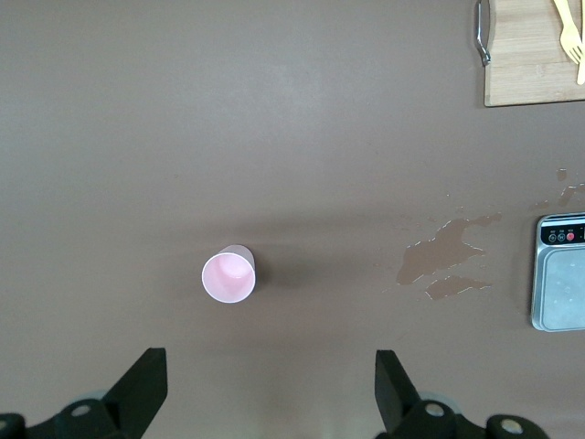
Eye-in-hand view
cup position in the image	(x=229, y=275)
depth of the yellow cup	Not in view.
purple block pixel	No purple block in view.
